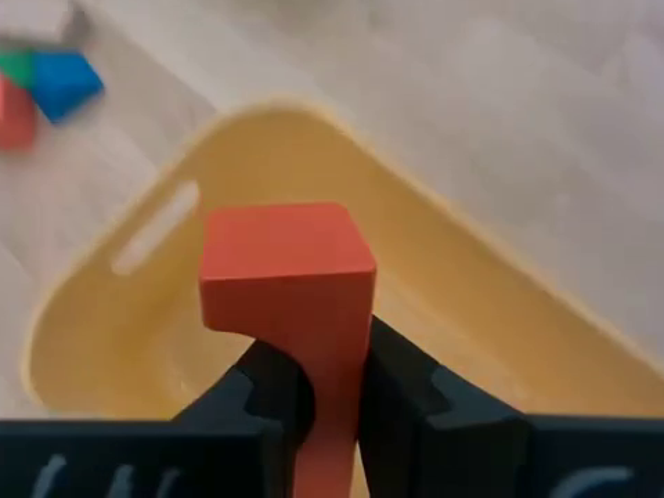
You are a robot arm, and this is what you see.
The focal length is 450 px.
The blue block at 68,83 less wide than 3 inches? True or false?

True

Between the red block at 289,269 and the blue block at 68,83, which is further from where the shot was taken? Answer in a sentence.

The blue block is farther.

